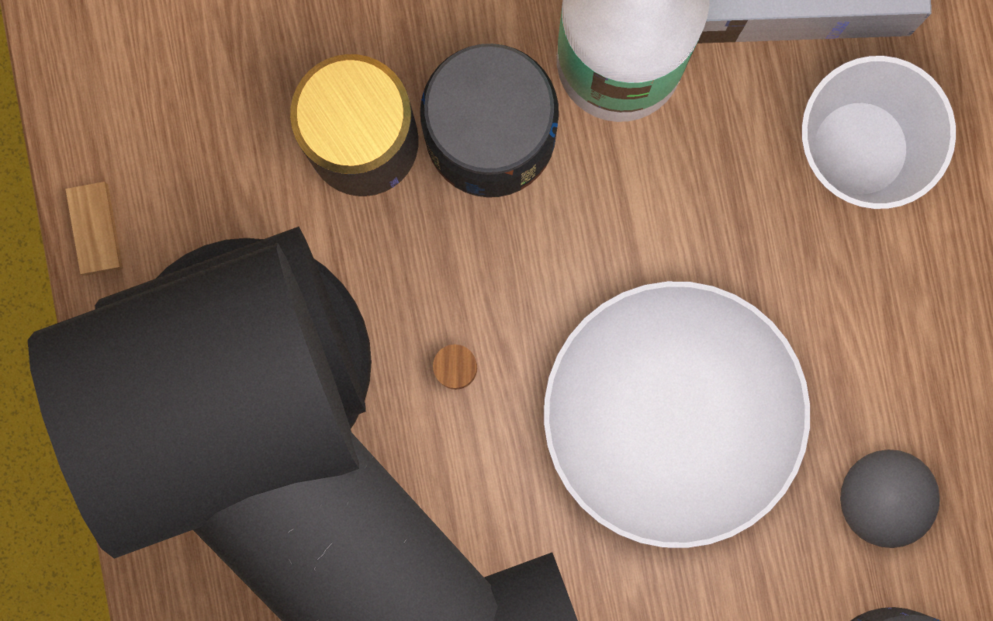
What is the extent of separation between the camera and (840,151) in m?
1.433

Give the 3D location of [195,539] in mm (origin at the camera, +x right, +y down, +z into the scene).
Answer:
(-177, 135, 1425)

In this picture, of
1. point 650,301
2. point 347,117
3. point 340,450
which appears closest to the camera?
point 340,450

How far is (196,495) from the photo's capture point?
41.60 inches

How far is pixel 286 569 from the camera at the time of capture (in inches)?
42.93

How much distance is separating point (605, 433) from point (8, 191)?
0.884 meters

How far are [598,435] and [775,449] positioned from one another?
0.340 feet

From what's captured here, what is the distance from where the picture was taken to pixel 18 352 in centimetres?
212.4

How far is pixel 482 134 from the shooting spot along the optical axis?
132.9 cm

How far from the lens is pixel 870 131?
1433mm

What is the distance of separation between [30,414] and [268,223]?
75.1 centimetres

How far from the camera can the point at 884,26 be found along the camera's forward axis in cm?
140.2

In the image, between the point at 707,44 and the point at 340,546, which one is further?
the point at 707,44

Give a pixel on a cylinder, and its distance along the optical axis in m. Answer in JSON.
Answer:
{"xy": [454, 366], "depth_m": 1.399}

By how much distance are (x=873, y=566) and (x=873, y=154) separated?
243mm

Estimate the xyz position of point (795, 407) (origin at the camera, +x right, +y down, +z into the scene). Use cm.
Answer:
(17.3, 5.6, 139.5)

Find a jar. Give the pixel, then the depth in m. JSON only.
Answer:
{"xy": [489, 119], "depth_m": 1.330}

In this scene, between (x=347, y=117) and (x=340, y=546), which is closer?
(x=340, y=546)

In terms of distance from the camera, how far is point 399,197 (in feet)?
4.712
